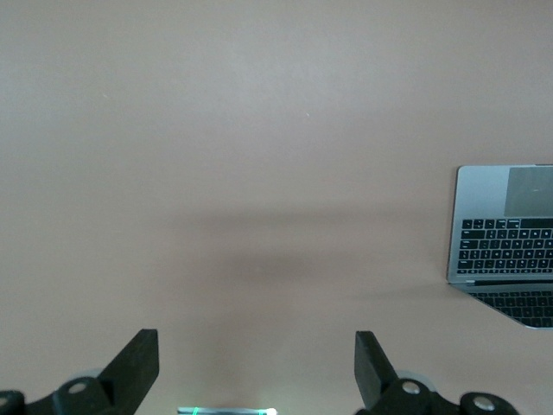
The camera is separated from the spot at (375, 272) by 599 millimeters.
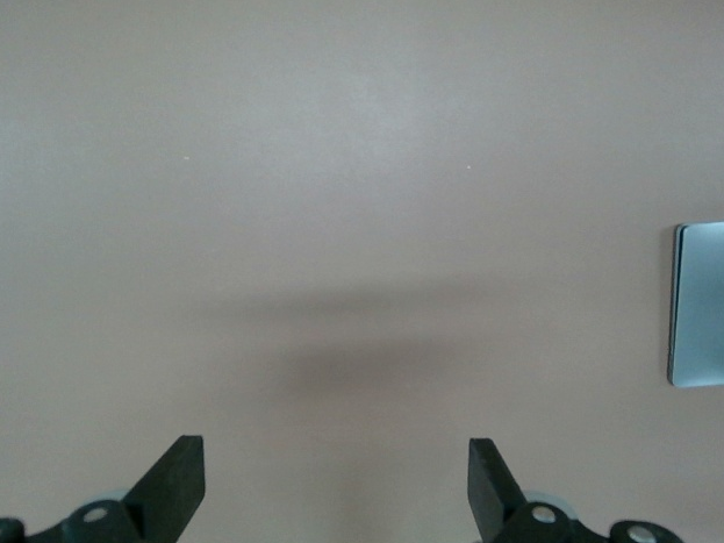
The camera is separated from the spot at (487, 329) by 563 millimeters.
